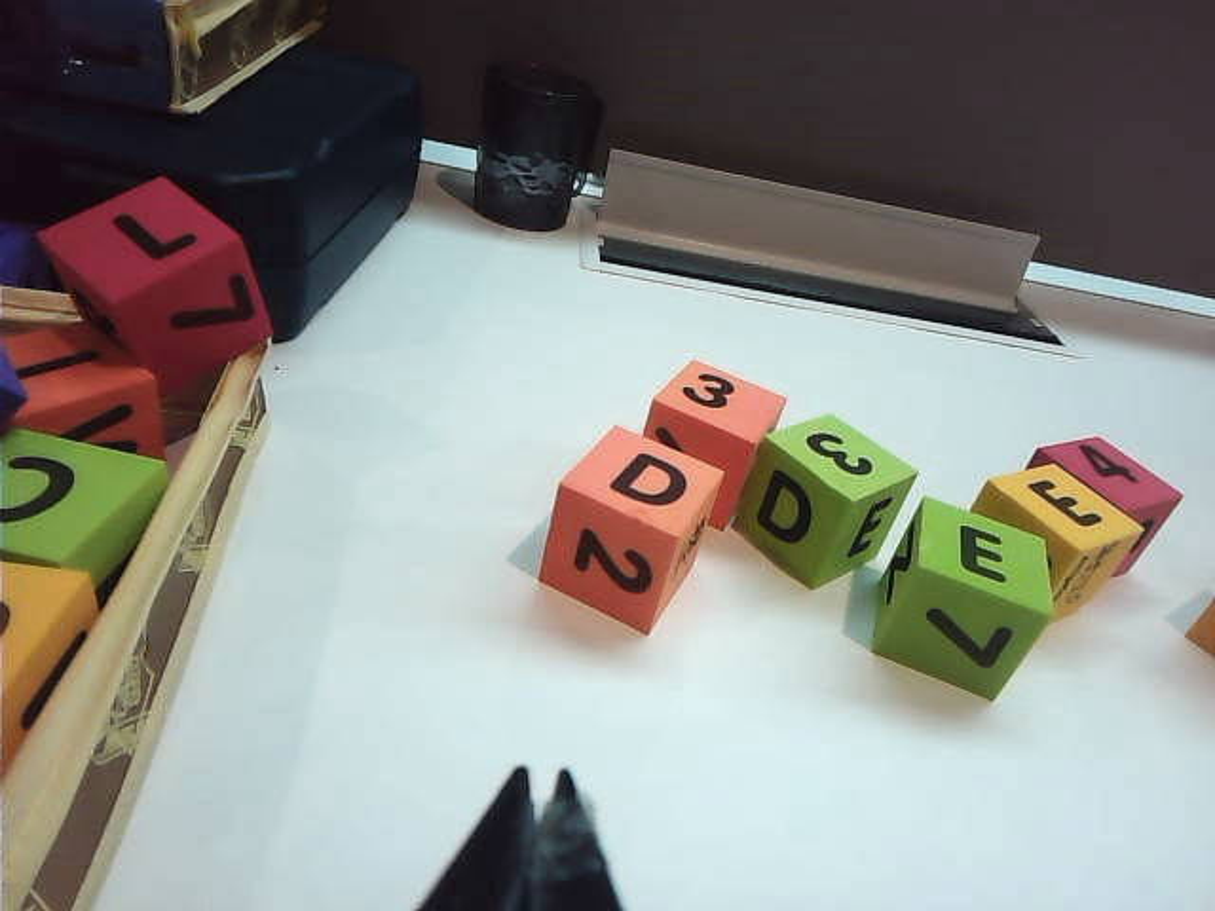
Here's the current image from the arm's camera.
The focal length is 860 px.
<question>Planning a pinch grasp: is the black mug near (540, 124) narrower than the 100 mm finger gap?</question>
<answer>yes</answer>
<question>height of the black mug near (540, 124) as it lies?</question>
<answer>approximately 96 mm</answer>
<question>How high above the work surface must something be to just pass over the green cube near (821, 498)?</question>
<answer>approximately 51 mm</answer>
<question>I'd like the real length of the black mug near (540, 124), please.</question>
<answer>approximately 122 mm</answer>
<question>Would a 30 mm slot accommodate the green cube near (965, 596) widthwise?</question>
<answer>no</answer>
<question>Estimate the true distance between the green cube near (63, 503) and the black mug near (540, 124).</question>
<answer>approximately 447 mm</answer>
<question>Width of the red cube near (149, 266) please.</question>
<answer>approximately 60 mm</answer>
